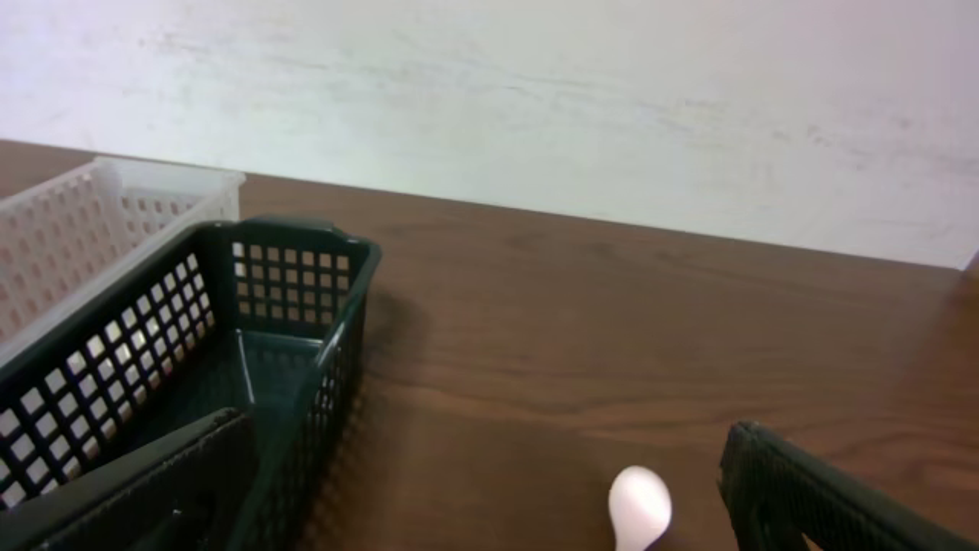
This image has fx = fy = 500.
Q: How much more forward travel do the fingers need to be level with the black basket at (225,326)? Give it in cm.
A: about 23.0 centimetres
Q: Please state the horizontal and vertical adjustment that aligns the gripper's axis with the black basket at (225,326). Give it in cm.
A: 18.5 centimetres left, 10.9 centimetres down
